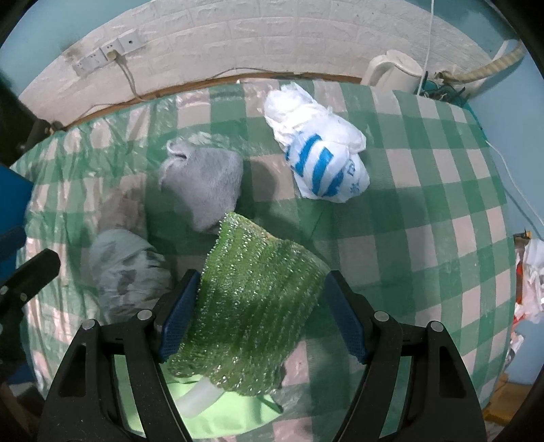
deeper of the surface at 219,381 and the surface at 379,261:
surface at 379,261
the surface at 400,307/the surface at 215,297 farther from lens:
surface at 400,307
the surface at 423,313 camera depth (cm):
12.0
depth of the surface at 411,269 (cm):
13.1
the surface at 388,189 camera depth (cm):
14.6
